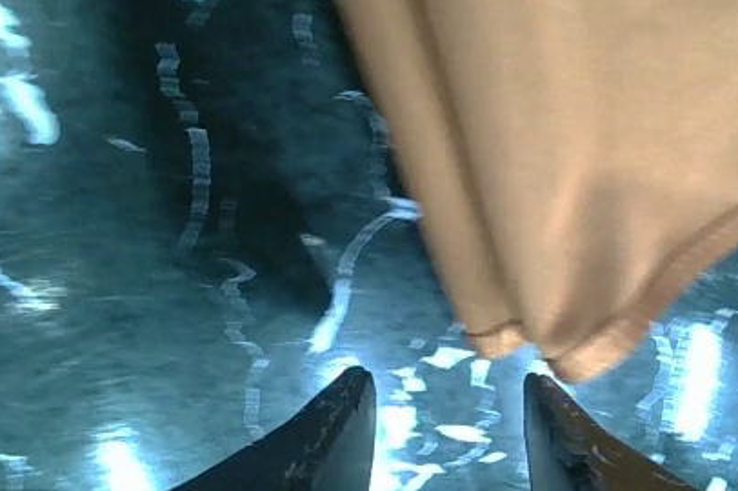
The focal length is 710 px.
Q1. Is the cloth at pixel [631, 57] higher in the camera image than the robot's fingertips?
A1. Yes.

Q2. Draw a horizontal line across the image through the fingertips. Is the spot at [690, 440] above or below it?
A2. The spot at [690, 440] appears below the fingertips in the image.

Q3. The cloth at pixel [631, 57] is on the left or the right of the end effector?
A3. Right!

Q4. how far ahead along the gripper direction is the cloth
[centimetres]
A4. I'd say 4.8 centimetres.

